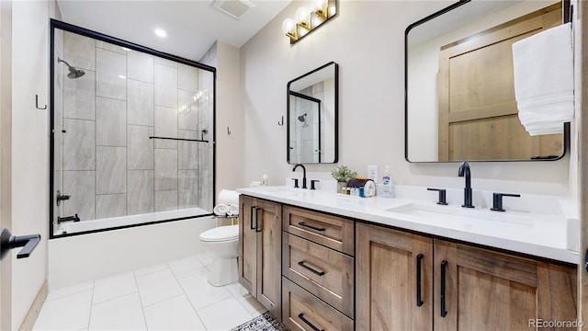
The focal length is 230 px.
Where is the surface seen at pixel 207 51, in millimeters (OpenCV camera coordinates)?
(-1183, -1546, 3166)

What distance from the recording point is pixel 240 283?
1.87 m

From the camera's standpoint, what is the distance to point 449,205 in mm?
1161

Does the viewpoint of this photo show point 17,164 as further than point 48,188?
No

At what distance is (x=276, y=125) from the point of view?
8.01 ft

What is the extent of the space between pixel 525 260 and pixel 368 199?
31.6 inches

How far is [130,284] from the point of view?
2004mm

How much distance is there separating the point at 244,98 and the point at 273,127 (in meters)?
0.74

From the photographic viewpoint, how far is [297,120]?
2.19 m

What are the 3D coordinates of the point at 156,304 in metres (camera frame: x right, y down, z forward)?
(-1.02, 1.03, 1.72)

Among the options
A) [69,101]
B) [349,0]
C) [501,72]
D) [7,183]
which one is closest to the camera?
[7,183]

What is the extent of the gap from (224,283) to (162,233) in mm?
972

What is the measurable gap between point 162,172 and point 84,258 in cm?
141

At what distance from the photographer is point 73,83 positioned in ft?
8.63

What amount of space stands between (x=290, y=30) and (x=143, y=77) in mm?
2148

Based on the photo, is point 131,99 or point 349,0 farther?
point 131,99

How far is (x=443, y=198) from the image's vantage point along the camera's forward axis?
3.91 feet

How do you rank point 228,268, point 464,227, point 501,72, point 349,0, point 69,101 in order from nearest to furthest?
1. point 464,227
2. point 501,72
3. point 349,0
4. point 228,268
5. point 69,101

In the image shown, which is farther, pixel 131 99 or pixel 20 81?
pixel 131 99

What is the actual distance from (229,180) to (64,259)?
5.26 feet

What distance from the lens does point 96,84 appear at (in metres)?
2.81

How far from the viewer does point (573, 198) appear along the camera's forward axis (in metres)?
0.75

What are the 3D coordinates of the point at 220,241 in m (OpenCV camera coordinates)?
(-0.62, 0.63, 1.95)
